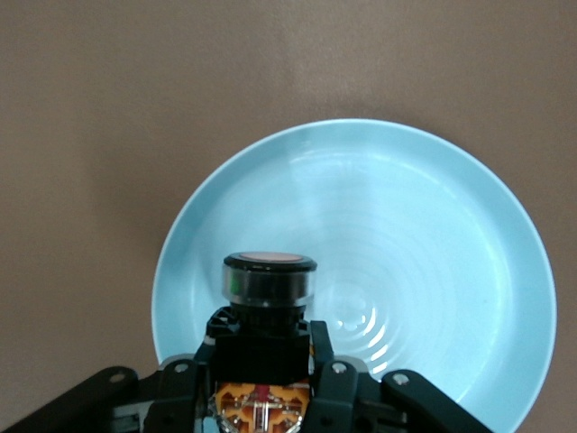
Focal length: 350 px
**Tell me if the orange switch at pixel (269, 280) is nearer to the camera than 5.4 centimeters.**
Nope

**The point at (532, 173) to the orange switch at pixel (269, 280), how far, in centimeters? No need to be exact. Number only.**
14

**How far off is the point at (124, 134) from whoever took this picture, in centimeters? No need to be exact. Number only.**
18

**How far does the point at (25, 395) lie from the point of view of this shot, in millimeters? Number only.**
196

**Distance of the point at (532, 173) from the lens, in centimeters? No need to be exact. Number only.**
17

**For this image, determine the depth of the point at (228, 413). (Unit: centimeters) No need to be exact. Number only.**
12

